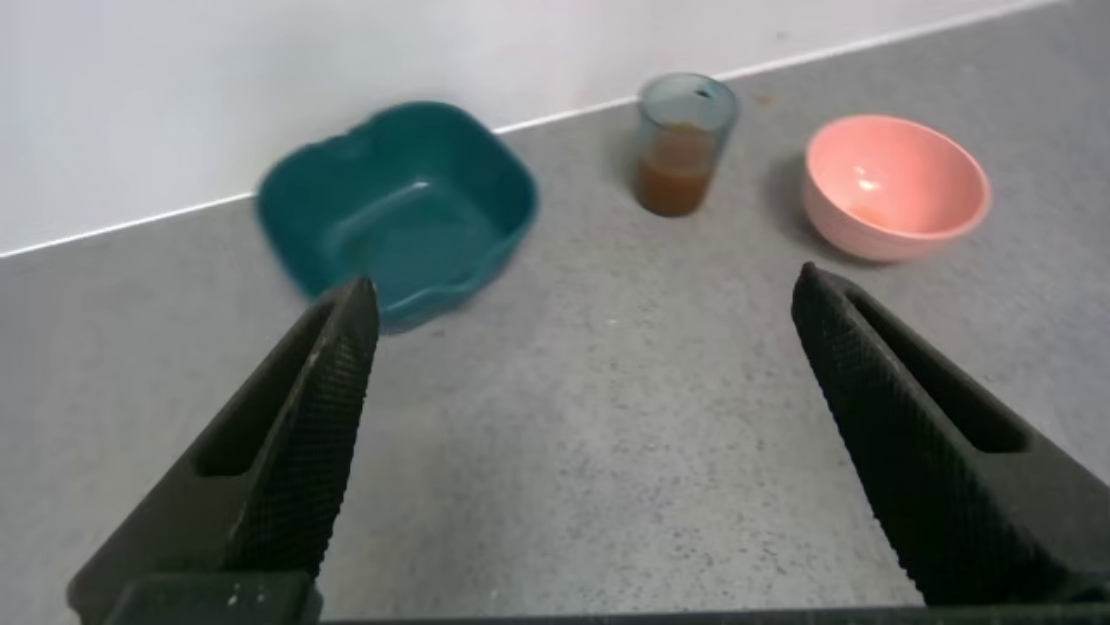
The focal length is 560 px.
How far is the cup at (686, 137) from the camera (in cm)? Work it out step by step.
Physical size ≈ 12.5 cm
Endpoints: (683, 213), (689, 73)
Apparent size = √((689 - 683)² + (213 - 73)²) = 140 px
Distance from the camera = focal length · physical size / apparent size = 560 · 12.5 / 140 = 50.0 cm
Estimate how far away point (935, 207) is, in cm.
49.6
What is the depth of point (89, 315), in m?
0.508
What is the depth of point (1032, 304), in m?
0.484
